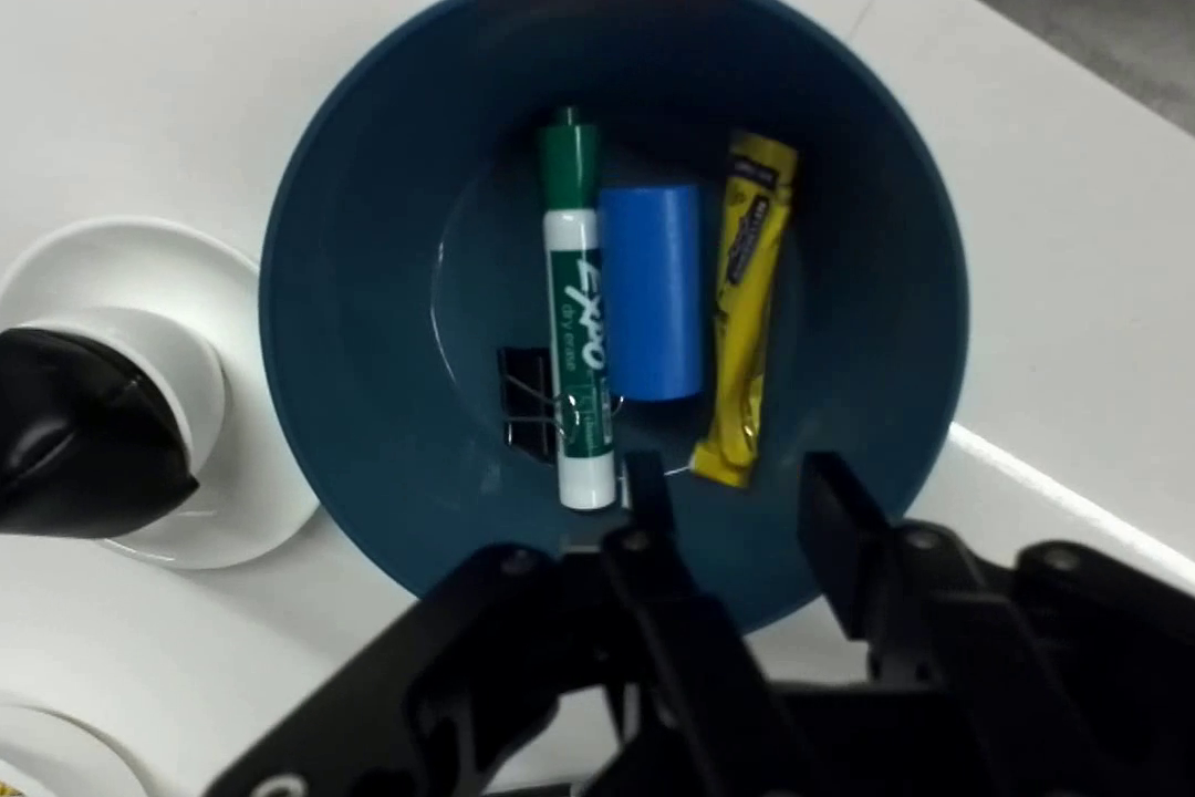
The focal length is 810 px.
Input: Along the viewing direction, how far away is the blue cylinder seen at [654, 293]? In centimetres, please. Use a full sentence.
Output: Along the camera's viewing axis, the blue cylinder seen at [654, 293] is 23.2 cm out.
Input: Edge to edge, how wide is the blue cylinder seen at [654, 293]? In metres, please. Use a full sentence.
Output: The real-world width of the blue cylinder seen at [654, 293] is close to 0.030 m.
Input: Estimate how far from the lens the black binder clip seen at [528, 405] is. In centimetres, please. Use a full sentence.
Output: The estimated depth of the black binder clip seen at [528, 405] from the camera is 26.3 cm.
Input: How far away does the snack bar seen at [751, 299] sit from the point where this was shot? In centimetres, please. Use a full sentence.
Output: The depth of the snack bar seen at [751, 299] is 24.1 cm.
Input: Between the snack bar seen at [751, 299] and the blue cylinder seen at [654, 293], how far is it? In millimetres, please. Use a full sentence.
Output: From the blue cylinder seen at [654, 293] to the snack bar seen at [751, 299] it is 31 mm.
